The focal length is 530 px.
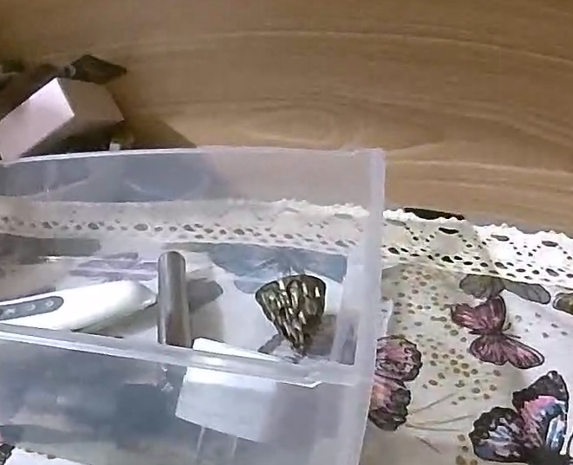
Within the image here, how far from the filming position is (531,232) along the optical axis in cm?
30.8

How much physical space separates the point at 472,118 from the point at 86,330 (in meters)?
0.28

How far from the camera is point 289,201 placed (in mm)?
318

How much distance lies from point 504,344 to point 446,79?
0.18 m

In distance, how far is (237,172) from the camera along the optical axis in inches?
11.59

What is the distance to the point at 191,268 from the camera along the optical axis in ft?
1.02

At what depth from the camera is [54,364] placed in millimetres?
154

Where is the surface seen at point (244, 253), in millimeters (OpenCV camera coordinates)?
(-25, 13, 323)

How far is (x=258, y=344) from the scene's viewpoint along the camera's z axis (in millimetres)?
252

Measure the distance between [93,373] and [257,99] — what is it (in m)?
0.27

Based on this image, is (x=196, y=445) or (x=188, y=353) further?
(x=196, y=445)

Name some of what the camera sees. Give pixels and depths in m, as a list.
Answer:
- metal cylinder (170,297): 0.263 m
- box (21,384): 0.165 m

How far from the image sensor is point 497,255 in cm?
30.8

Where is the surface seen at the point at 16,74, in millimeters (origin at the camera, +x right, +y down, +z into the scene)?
(-201, -135, 370)

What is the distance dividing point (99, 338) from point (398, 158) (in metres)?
0.28

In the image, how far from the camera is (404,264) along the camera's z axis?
30.9 centimetres

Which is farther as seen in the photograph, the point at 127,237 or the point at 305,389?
the point at 127,237

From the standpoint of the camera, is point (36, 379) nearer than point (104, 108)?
Yes
